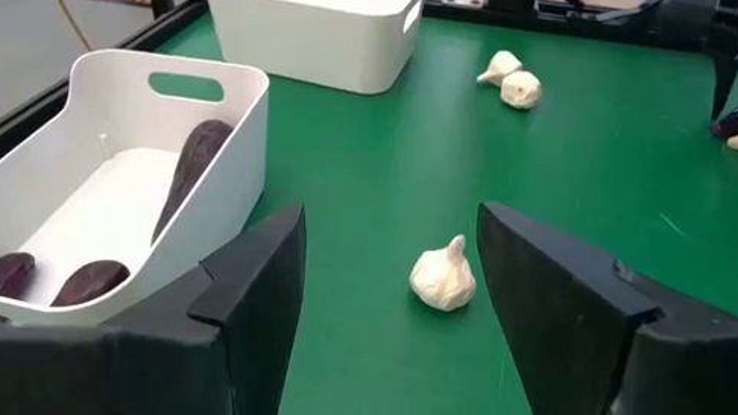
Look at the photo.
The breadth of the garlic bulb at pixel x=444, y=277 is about 1.3 inches.
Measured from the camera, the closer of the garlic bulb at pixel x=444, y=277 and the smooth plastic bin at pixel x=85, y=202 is the garlic bulb.
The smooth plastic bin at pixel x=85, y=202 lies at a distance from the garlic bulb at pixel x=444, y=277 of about 9.5 inches.
